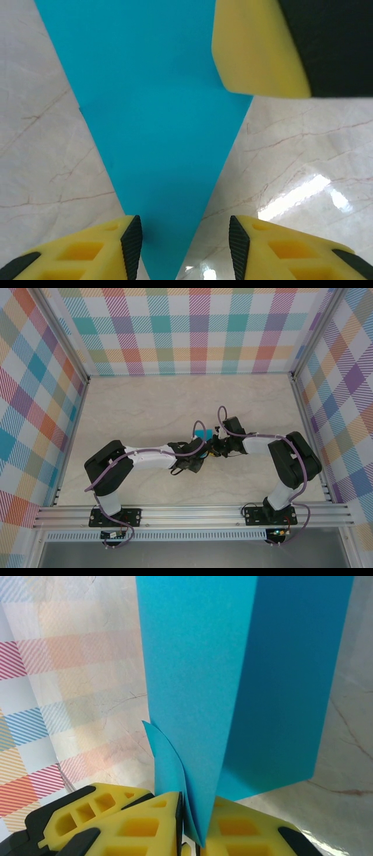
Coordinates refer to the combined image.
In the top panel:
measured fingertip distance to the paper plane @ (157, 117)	49mm
